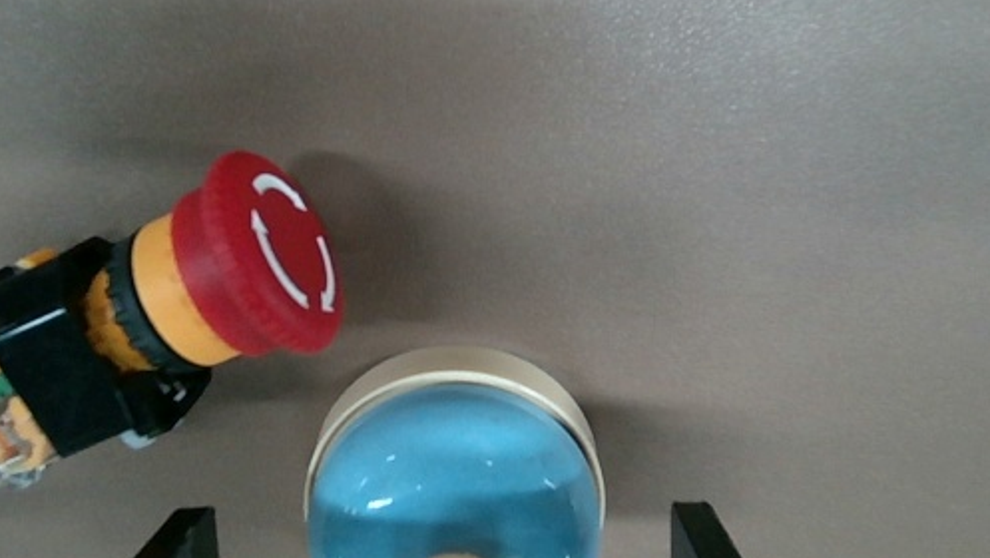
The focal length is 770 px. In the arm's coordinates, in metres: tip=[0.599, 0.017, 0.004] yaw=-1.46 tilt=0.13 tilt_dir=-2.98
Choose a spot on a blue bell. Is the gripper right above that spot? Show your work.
Blue bell: pixel (455, 535)
Spot straight below the gripper: (443, 518)
Gap right in the picture: about 0.005 m
Gap up in the picture: about 0.014 m, ignoring height (the point only appears below the landing spot because of the viewpoint)
Picture right, in the arm's axes = (cos(yaw), sin(yaw)) = (cos(-1.46), sin(-1.46)) = (0.111, -0.994)
Picture up, in the arm's axes = (-sin(yaw), cos(yaw)) = (0.994, 0.111)
Move = gap right * picture right + gap up * picture up = 0.005 * (0.111, -0.994) + 0.014 * (0.994, 0.111) = (0.014, -0.003) m
Goal = tip + move = (0.599, 0.017) + (0.014, -0.003) = (0.613, 0.014) m
Distance to move = sqrt(0.014^2 + (-0.003)^2) = 0.014 m
Lined up (within 0.02 m)? 0.014 < 0.02, so yes
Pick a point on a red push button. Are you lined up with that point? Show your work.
Red push button: pixel (263, 258)
Spot straight below the gripper: (443, 518)
Gap right in the picture: about -0.026 m
Gap up in the picture: about 0.064 m
Picture right, in the arm's axes = (cos(yaw), sin(yaw)) = (cos(-1.46), sin(-1.46)) = (0.111, -0.994)
Picture up, in the arm's axes = (-sin(yaw), cos(yaw)) = (0.994, 0.111)
Move = gap right * picture right + gap up * picture up = -0.026 * (0.111, -0.994) + 0.064 * (0.994, 0.111) = (0.061, 0.033) m
Goal = tip + move = (0.599, 0.017) + (0.061, 0.033) = (0.660, 0.050) m
Distance to move = sqrt(0.061^2 + 0.033^2) = 0.069 m
Lined up (within 0.02 m)? 0.069 >= 0.02, so no
